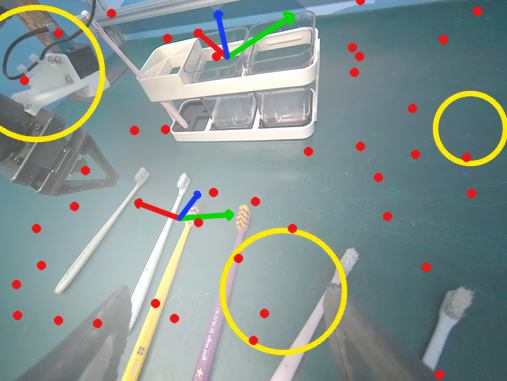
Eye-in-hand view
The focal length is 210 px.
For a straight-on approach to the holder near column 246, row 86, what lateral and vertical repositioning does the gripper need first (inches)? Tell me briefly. Move 1.0 inches to the right and 2.6 inches up.
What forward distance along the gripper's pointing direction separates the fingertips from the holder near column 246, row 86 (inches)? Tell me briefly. Approx. 8.1 inches.
